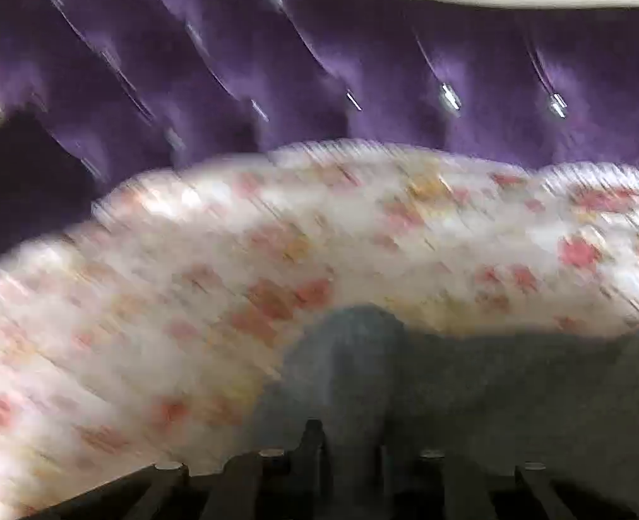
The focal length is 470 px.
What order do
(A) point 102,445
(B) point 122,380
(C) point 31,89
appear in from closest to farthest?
(A) point 102,445 → (B) point 122,380 → (C) point 31,89

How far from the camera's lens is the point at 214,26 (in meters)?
0.42

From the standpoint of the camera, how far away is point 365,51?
382 millimetres

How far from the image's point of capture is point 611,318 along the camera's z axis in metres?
0.18

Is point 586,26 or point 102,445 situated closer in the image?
point 102,445

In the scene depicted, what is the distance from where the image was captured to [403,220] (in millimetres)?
280

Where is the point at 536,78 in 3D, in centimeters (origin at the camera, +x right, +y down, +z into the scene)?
(16.0, -14.3, 31.4)

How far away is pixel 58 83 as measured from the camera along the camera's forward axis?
448mm

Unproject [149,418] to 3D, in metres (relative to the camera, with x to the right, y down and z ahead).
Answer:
(-0.081, 0.072, 0.203)

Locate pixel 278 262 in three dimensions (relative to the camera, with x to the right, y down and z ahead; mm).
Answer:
(-25, 1, 285)

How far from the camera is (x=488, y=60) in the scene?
1.091 feet

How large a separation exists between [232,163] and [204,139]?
97 millimetres

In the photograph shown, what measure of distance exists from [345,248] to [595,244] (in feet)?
0.47

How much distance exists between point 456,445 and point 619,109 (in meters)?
0.29

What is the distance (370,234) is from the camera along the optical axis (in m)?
0.28

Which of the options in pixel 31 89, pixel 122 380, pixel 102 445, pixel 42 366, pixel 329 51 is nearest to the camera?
pixel 102 445

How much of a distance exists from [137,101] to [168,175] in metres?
0.09

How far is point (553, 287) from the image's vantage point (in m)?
0.20

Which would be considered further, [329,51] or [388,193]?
[329,51]

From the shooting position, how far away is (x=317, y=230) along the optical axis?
0.30 metres

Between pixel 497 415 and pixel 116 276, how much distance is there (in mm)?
283

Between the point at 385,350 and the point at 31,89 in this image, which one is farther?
the point at 31,89

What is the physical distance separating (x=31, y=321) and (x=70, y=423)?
5.39 inches
